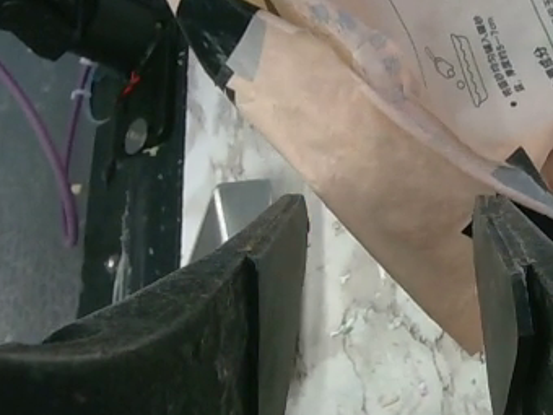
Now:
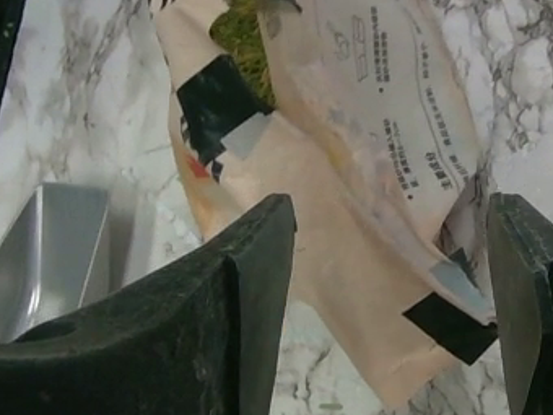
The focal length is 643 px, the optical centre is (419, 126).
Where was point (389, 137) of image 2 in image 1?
[484, 37]
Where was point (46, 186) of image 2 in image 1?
[221, 187]
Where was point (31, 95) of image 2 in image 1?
[206, 110]
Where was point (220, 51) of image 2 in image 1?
moved
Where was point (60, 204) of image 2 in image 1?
[235, 199]
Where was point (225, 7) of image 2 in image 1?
moved
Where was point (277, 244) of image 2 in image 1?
on the gripper
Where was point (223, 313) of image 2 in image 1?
on the gripper
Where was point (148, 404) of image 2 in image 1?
on the gripper
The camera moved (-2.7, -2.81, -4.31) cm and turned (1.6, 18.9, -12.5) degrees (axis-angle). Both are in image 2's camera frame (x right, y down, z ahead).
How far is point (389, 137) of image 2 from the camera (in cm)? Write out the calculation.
Match in image 1: (484, 37)
Lens distortion: small
Corrected for the turn = (484, 37) rotated by (-1.6, -18.9, 12.5) degrees = (287, 47)
Disparity in x = 287 - 389 = -102 px
Pixels from centre = 287 - 419 = -132 px
Depth = (focal length * move right - pixels from centre * move ahead) / disparity = (643 * (-2.7) - (-132) * (-4.31)) / (-102) = (-1736.1 - 568.92) / (-102) = -2305.02 / (-102) = 22.6 cm
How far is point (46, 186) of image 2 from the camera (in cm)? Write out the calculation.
Match in image 1: (221, 187)
Lens distortion: small
Corrected for the turn = (221, 187) rotated by (-1.6, -18.9, 12.5) degrees = (-61, 139)
Disparity in x = -61 - 46 = -107 px
Pixels from centre = -61 - 419 = -480 px
Depth = (focal length * move right - pixels from centre * move ahead) / disparity = (643 * (-2.7) - (-480) * (-4.31)) / (-107) = (-1736.1 - 2068.8) / (-107) = -3804.9 / (-107) = 35.6 cm
